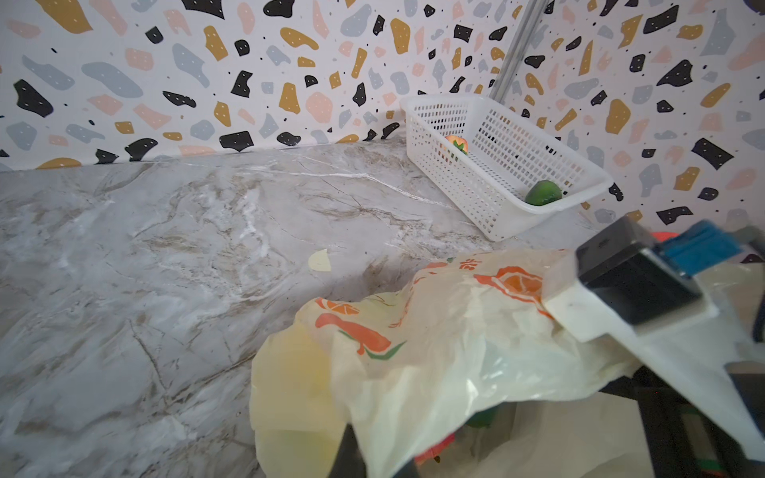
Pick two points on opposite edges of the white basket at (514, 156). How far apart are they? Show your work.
Actual span: about 30.6 cm
Edges: (406, 112), (556, 211)
Apparent span = sqrt((556 - 406)^2 + (211 - 112)^2) = 180 px
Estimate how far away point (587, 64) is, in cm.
57.2
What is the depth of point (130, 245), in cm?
34.0
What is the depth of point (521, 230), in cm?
42.9
